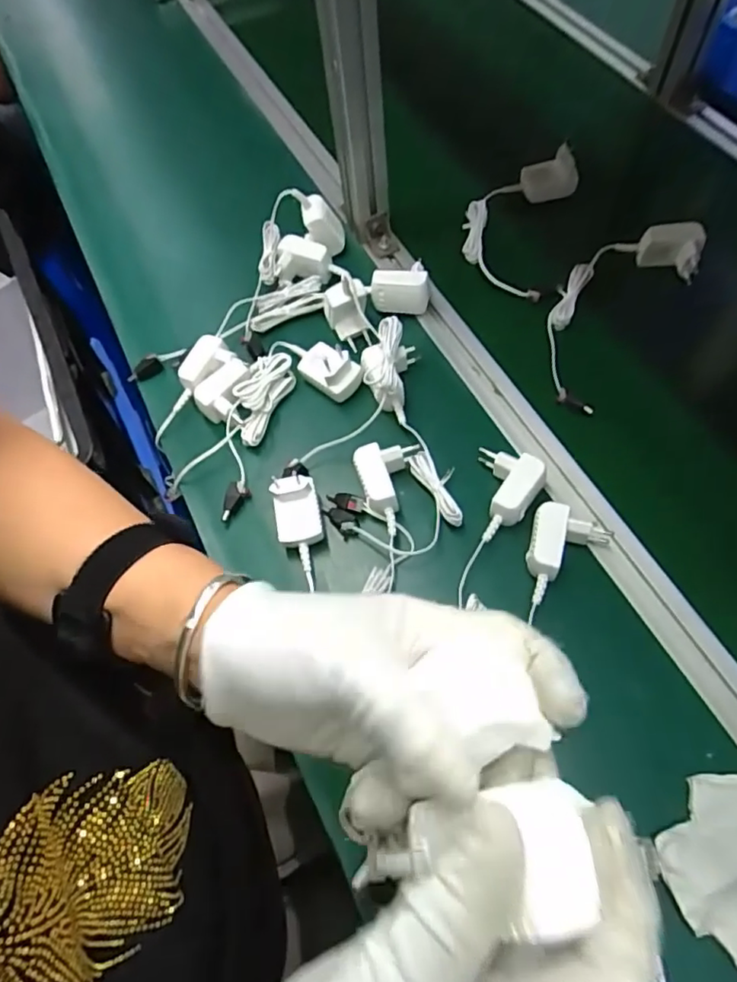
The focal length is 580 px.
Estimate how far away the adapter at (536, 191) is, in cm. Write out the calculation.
Edge pixels: (565, 142), (514, 296)
True size: about 18.4 cm
Apparent size = sqrt((565 - 514)^2 + (296 - 142)^2) = 162 px
Depth = focal length * true size / apparent size = 580 * 18.4 / 162 = 65.9 cm
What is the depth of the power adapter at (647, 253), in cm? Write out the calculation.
Edge pixels: (551, 373), (702, 226)
True size: about 21.8 cm
Apparent size = sqrt((702 - 551)^2 + (373 - 226)^2) = 211 px
Depth = focal length * true size / apparent size = 580 * 21.8 / 211 = 59.9 cm
